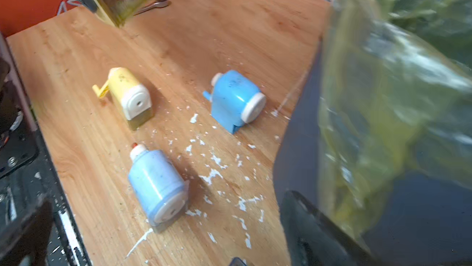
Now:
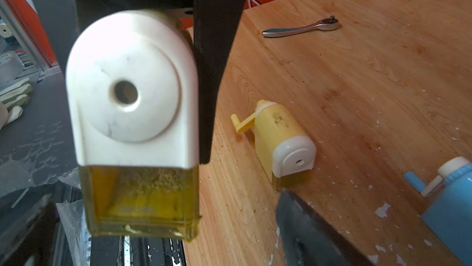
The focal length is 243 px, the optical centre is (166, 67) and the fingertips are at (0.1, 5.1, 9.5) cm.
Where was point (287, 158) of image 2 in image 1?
[130, 103]
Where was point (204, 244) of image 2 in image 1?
[83, 189]
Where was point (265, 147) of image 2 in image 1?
[117, 101]
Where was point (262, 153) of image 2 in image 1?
[118, 107]
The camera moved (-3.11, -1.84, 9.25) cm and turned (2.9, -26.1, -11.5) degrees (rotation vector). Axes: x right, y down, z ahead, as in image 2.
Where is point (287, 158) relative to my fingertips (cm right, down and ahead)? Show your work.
In image 1: (130, 103)
Lens distortion: small
Corrected for the turn = (130, 103) rotated by (-2.9, 26.1, 11.5) degrees = (235, 120)
Parallax in x = 235 − 287 = -52 px
Pixels from centre = 235 − 166 = 69 px
Depth = (focal length × move right − pixels from centre × move ahead) / parallax = (243 × (-3.11) − 69 × 9.25) / (-52) = (-755.73 − 638.25) / (-52) = -1393.98 / (-52) = 26.8 cm
Right of the camera ≈ 13.3 cm
Down from the camera ≈ 9.3 cm
Offset = (right, down, depth) − fingertips = (13.3, 9.3, 26.8) − (0.1, 5.1, 9.5) = (13.2, 4.2, 17.3) cm
Would closing now pinch that exact spot? no
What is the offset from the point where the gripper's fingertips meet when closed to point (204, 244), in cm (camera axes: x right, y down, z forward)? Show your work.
In image 1: (83, 189)
Lens distortion: small
Corrected for the turn = (83, 189) rotated by (-2.9, 26.1, 11.5) degrees = (173, 188)
Parallax in y = 188 − 244 = -56 px
Pixels from centre = 188 − 67 = 121 px
Depth = (focal length × move down − pixels from centre × move ahead) / parallax = (243 × (-1.84) − 121 × 9.25) / (-56) = (-447.12 − 1119.25) / (-56) = -1566.37 / (-56) = 28.0 cm
Right of the camera ≈ 4.4 cm
Down from the camera ≈ 19.0 cm
Offset = (right, down, depth) − fingertips = (4.4, 19.0, 28.0) − (0.1, 5.1, 9.5) = (4.3, 13.9, 18.5) cm
Would closing now pinch that exact spot? no
